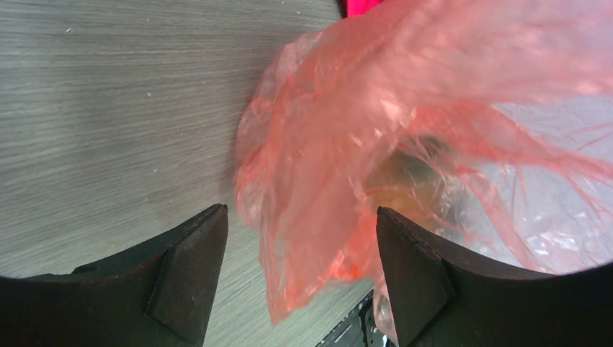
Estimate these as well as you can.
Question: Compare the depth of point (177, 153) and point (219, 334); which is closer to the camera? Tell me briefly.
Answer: Looks like point (177, 153).

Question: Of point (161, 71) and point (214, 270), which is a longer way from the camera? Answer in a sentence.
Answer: I'd go with point (161, 71).

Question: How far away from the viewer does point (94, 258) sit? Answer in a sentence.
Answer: It's roughly 197 millimeters from the lens.

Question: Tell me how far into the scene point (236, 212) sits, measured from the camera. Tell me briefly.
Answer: About 276 millimeters from the camera.

